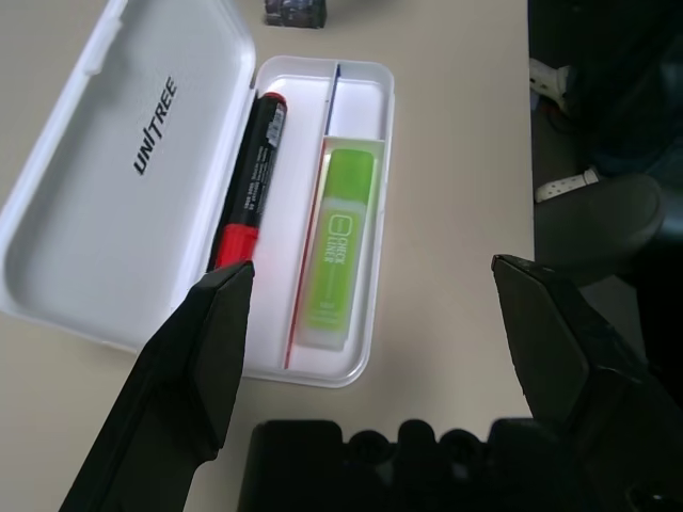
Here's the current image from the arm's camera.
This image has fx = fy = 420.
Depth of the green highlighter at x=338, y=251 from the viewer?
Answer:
Looks like 21.6 centimeters.
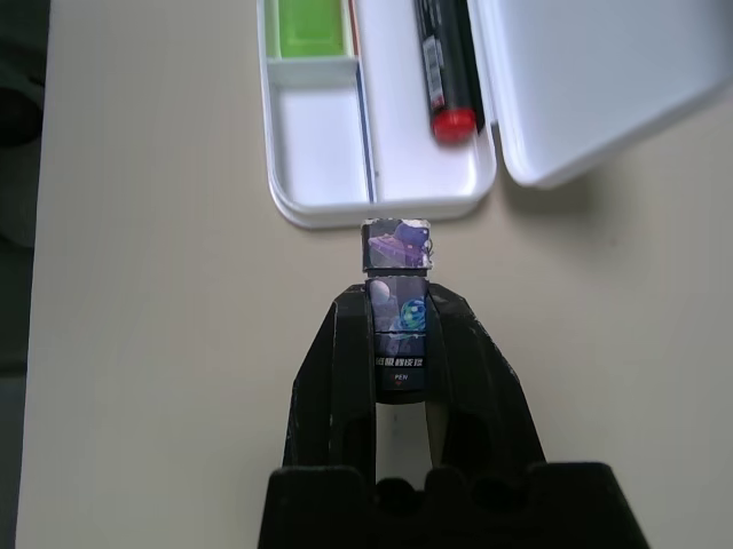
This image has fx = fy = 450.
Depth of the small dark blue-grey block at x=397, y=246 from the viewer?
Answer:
Looks like 10.8 centimeters.
